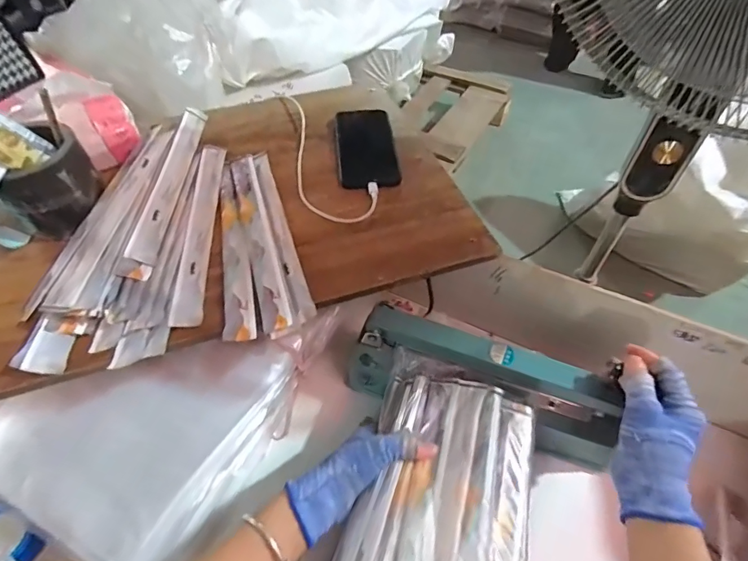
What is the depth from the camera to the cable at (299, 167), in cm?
56.3
